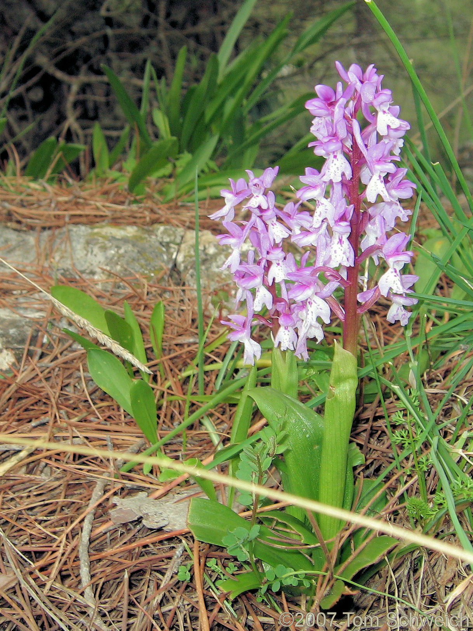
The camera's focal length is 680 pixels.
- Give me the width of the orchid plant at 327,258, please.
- 7.1 cm
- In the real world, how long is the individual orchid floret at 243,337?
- 2.0 cm
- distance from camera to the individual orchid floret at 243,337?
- 27.3 cm
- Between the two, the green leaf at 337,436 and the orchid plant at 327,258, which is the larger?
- The orchid plant
